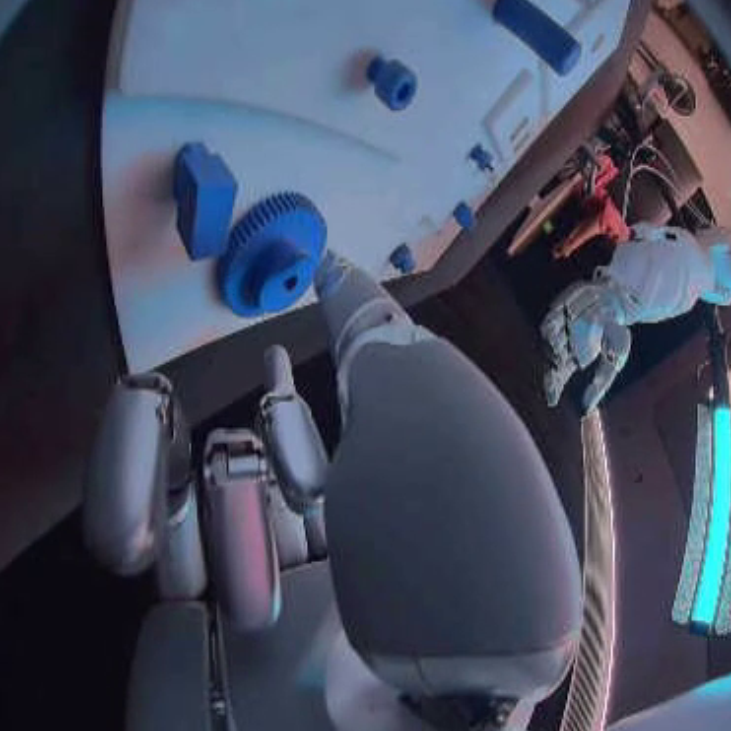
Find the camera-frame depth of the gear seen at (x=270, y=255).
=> 11.3cm
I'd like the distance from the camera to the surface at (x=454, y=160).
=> 19.0cm
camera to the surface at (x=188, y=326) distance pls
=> 12.3cm
